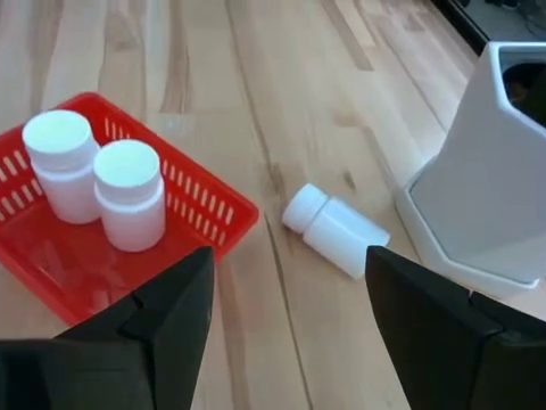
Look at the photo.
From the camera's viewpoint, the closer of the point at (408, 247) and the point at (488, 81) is the point at (488, 81).
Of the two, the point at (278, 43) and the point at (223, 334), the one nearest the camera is the point at (223, 334).
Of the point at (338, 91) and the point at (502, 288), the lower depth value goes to the point at (502, 288).
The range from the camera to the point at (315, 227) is 25.8cm.
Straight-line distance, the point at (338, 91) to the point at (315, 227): 20.8cm.
